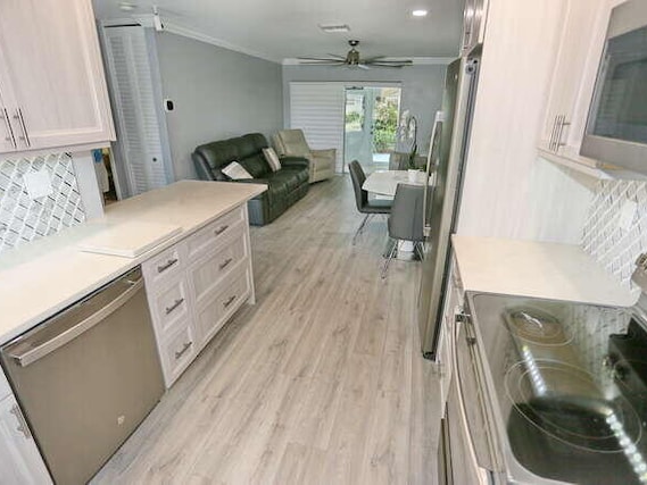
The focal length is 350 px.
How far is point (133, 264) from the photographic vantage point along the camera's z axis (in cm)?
156

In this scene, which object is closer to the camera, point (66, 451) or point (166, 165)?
point (66, 451)

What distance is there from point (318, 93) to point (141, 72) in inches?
167

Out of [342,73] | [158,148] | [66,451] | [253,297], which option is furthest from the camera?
[342,73]

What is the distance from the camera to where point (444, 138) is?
1.92 metres

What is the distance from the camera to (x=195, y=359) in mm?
2241

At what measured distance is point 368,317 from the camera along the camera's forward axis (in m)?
2.74

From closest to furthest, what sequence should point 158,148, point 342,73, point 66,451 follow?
point 66,451, point 158,148, point 342,73

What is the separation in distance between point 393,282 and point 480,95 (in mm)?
1975

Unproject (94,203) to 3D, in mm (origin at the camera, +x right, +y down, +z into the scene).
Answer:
(-1327, -225, 2094)

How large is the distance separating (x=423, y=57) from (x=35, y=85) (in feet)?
22.7

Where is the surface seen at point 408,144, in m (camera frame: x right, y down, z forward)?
(1.82, -2.08, 7.50)

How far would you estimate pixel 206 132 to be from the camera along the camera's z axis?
16.6 feet

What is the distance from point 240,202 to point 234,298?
2.29 feet

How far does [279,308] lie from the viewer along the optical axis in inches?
112

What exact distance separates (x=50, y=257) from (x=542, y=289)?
6.79 ft

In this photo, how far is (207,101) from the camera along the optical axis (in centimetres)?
503

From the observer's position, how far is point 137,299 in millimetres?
1626

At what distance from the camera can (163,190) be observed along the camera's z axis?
270 centimetres

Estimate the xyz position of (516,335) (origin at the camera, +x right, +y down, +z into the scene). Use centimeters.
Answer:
(61, 29, 110)

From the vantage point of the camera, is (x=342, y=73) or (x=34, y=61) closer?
(x=34, y=61)

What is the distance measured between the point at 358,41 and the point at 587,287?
478 cm

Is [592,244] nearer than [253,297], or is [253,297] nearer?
[592,244]
